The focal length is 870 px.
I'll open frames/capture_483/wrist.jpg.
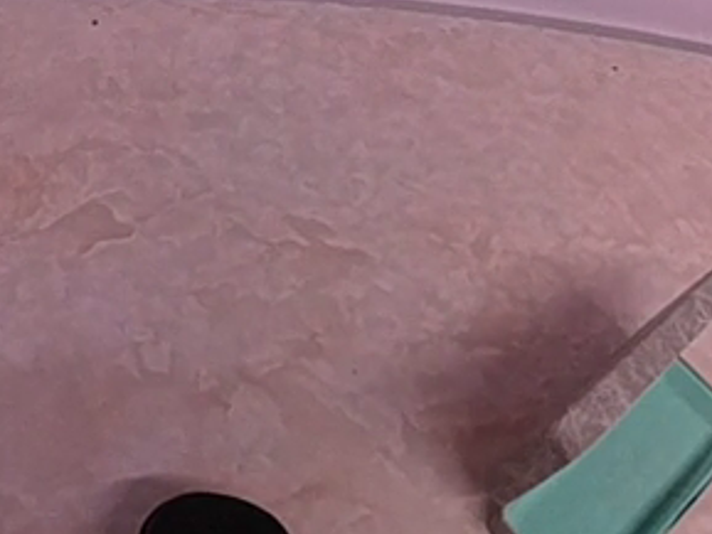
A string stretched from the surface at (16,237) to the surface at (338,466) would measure 186 millimetres.
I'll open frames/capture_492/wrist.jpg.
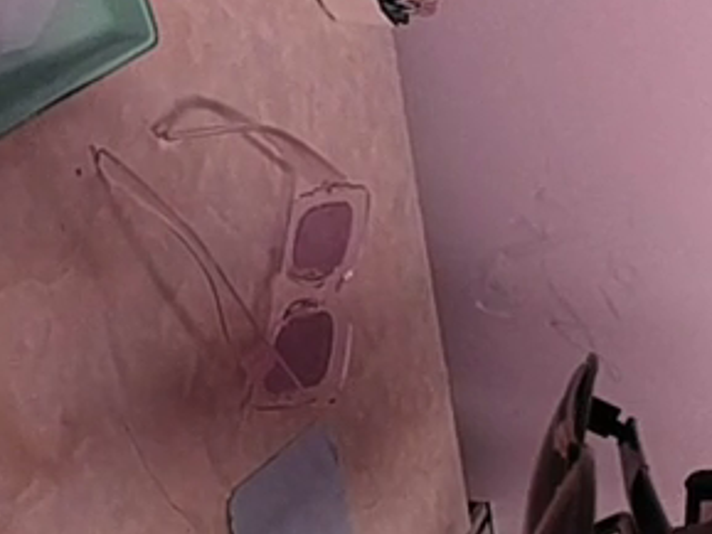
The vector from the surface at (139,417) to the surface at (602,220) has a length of 582 millimetres.
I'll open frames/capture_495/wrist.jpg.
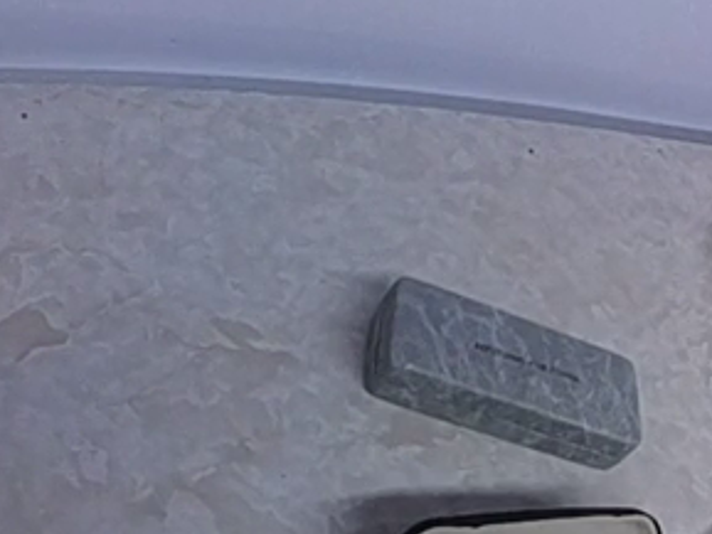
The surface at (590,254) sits 628 millimetres from the camera.
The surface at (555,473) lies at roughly 477 millimetres from the camera.
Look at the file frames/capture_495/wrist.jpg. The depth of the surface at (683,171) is 781 millimetres.
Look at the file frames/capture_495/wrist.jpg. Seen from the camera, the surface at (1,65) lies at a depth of 545 millimetres.
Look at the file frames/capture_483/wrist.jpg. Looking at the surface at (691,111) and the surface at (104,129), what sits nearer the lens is the surface at (104,129).
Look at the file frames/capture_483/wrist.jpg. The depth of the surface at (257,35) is 538 millimetres.
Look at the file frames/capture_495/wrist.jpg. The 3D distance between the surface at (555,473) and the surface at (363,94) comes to 330 millimetres.
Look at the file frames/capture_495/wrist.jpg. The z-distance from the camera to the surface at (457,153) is 644 millimetres.
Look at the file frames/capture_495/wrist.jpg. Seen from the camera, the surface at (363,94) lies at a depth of 662 millimetres.
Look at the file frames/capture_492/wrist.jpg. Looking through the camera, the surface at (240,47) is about 453 millimetres away.
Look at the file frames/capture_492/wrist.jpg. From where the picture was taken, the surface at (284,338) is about 445 millimetres away.
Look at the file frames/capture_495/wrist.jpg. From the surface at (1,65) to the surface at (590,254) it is 438 millimetres.
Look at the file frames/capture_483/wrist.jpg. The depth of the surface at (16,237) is 394 millimetres.
